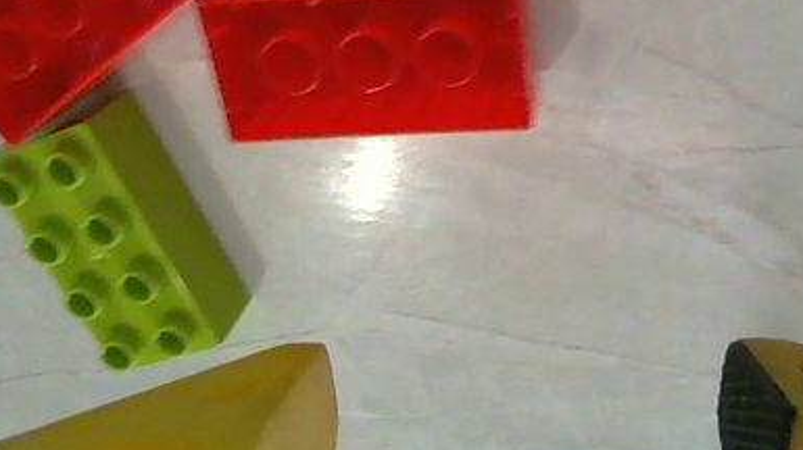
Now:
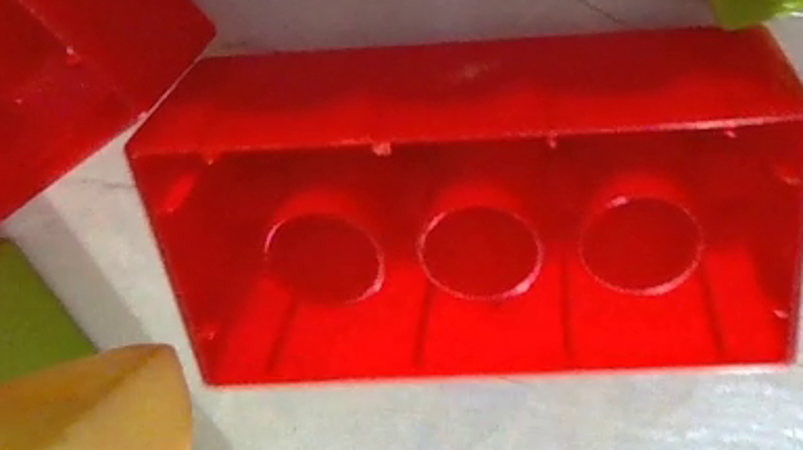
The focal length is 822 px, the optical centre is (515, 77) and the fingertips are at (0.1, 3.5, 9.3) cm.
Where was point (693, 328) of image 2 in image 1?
[476, 107]
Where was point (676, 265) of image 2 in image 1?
[465, 71]
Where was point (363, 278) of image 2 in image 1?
[310, 77]
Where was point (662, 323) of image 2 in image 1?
[459, 104]
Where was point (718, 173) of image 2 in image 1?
[479, 17]
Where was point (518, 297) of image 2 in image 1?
[386, 89]
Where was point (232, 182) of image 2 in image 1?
[247, 23]
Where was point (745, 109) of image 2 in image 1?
out of view
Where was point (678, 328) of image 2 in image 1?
[469, 107]
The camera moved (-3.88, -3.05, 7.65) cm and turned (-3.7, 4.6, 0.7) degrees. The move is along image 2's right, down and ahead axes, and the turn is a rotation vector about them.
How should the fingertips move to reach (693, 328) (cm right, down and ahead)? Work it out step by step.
Match in image 1: (476, 107)
Lens distortion: small
Without the rotation = (476, 107) rotated by (3.7, -4.6, -0.7) degrees = (410, 55)
Parallax in x = 410 − 693 = -283 px
Pixels from centre = 410 − 515 = -105 px
Depth = (focal length × move right − pixels from centre × move ahead) / parallax = (822 × (-3.88) − (-105) × 7.65) / (-283) = (-3189.36 − (-803.25)) / (-283) = -2386.11 / (-283) = 8.4 cm
Right of the camera = (x − centre x) × depth / focal length = (693 − 515) × 8.4 / 822 = 1.8 cm
Down from the camera = (y − centre y) × depth / focal length = (328 − 77) × 8.4 / 822 = 2.6 cm
Offset = (right, down, depth) − fingertips = (1.8, 2.6, 8.4) − (0.1, 3.5, 9.3) = (1.7, -0.9, -0.9) cm
Would the fingertips close on that exact spot? maybe
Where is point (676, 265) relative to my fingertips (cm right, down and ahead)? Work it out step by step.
Match in image 1: (465, 71)
Lens distortion: small
Without the rotation = (465, 71) rotated by (3.7, -4.6, -0.7) degrees = (398, 19)
Parallax in x = 398 − 676 = -278 px
Pixels from centre = 398 − 515 = -117 px
Depth = (focal length × move right − pixels from centre × move ahead) / parallax = (822 × (-3.88) − (-117) × 7.65) / (-278) = (-3189.36 − (-895.05)) / (-278) = -2294.31 / (-278) = 8.3 cm
Right of the camera = (x − centre x) × depth / focal length = (676 − 515) × 8.3 / 822 = 1.6 cm
Down from the camera = (y − centre y) × depth / focal length = (265 − 77) × 8.3 / 822 = 1.9 cm
Offset = (right, down, depth) − fingertips = (1.6, 1.9, 8.3) − (0.1, 3.5, 9.3) = (1.5, -1.6, -1.0) cm
Would the fingertips close on that exact spot? no
